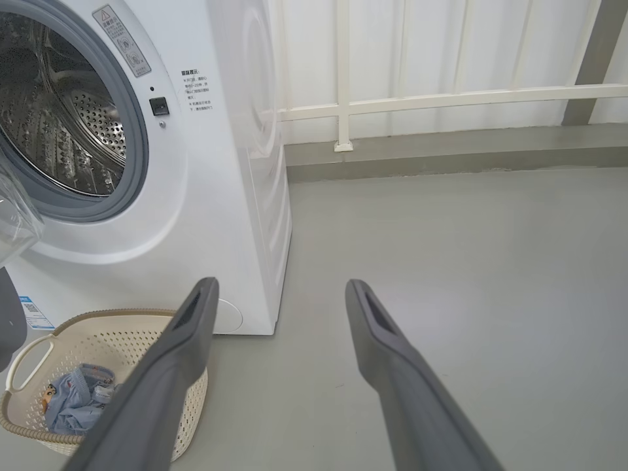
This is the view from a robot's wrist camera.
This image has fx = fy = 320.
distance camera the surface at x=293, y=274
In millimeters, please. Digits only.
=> 761
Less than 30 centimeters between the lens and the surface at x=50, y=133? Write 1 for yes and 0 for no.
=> 0
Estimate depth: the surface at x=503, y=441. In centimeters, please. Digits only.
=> 45.5
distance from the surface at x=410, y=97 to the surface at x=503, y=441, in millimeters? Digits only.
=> 956
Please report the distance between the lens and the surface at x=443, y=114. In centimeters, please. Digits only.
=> 119.8
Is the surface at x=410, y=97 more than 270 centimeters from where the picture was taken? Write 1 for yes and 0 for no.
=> 0
